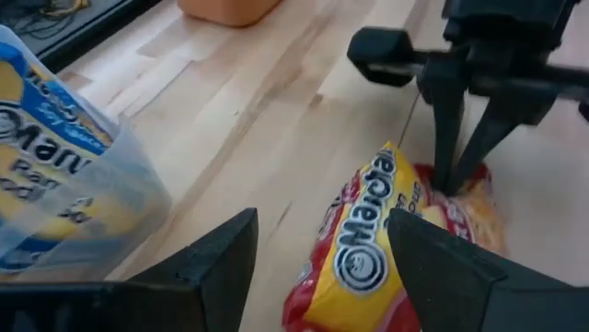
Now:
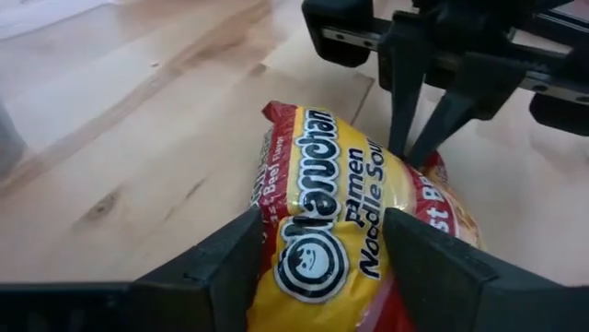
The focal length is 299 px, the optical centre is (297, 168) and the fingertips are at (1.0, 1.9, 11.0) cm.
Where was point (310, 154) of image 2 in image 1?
[370, 190]
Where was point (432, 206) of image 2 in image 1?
[456, 224]
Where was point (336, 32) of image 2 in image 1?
[380, 67]
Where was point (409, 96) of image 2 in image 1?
[451, 121]
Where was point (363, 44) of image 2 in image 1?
[407, 73]
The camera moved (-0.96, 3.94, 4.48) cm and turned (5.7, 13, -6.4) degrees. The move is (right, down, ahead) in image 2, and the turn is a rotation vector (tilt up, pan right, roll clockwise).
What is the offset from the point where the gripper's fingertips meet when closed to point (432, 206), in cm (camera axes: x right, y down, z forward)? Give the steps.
Same point in image 1: (456, 224)
Lens distortion: small
With the camera's turn undone = (456, 224) rotated by (-5.7, -13, 6.4) degrees = (372, 262)
Disparity in x = 372 - 432 = -60 px
Pixels from centre = 372 - 297 = 75 px
Depth = (focal length * move right - pixels from centre * move ahead) / disparity = (299 * (-0.96) - 75 * 4.48) / (-60) = (-287.04 - 336) / (-60) = -623.04 / (-60) = 10.4 cm
Right of the camera = (x - centre x) * depth / focal length = (432 - 297) * 10.4 / 299 = 4.7 cm
Down from the camera = (y - centre y) * depth / focal length = (206 - 168) * 10.4 / 299 = 1.3 cm
Offset = (right, down, depth) - fingertips = (4.7, 1.3, 10.4) - (1.0, 1.9, 11.0) = (3.7, -0.6, -0.6) cm
If I closed now, would that point be between the fingertips? maybe
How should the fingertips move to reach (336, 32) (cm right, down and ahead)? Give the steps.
Same point in image 1: (380, 67)
Lens distortion: small
With the camera's turn undone = (380, 67) rotated by (-5.7, -13, 6.4) degrees = (317, 108)
Disparity in y = 108 - 32 = 76 px
Pixels from centre = 108 - 168 = -60 px
Depth = (focal length * move down - pixels from centre * move ahead) / disparity = (299 * 3.94 - (-60) * 4.48) / 76 = (1178.06 - (-268.8)) / 76 = 1446.86 / 76 = 19.0 cm
Right of the camera = (x - centre x) * depth / focal length = (336 - 297) * 19.0 / 299 = 2.5 cm
Down from the camera = (y - centre y) * depth / focal length = (32 - 168) * 19.0 / 299 = -8.6 cm
Offset = (right, down, depth) - fingertips = (2.5, -8.6, 19.0) - (1.0, 1.9, 11.0) = (1.5, -10.5, 8.0) cm
If I closed now, would that point be between the fingertips? no
